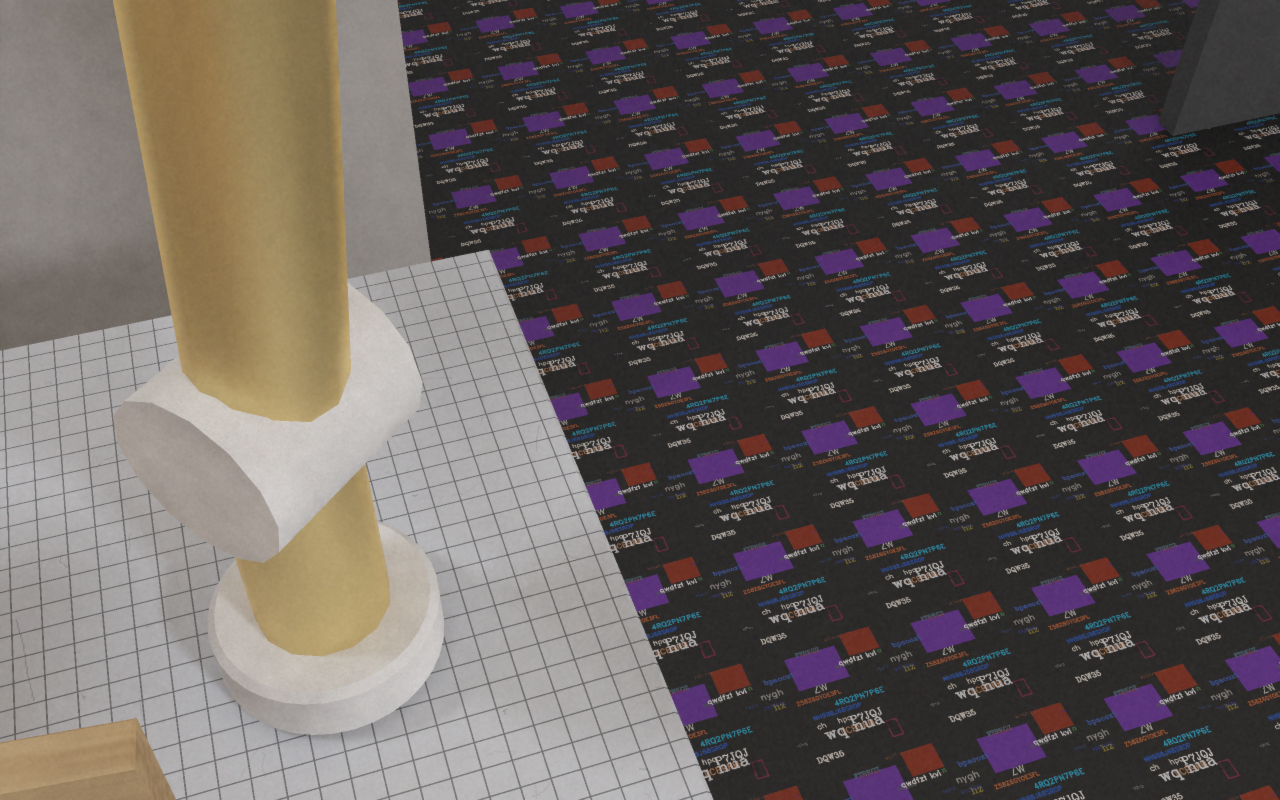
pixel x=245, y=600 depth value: 663 mm.
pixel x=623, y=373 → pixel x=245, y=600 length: 1194 mm.
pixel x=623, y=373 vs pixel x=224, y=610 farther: Pixel x=623, y=373.
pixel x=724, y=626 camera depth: 1560 mm.
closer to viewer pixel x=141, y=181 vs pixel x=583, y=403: Pixel x=141, y=181.
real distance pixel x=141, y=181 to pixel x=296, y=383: 745 mm.
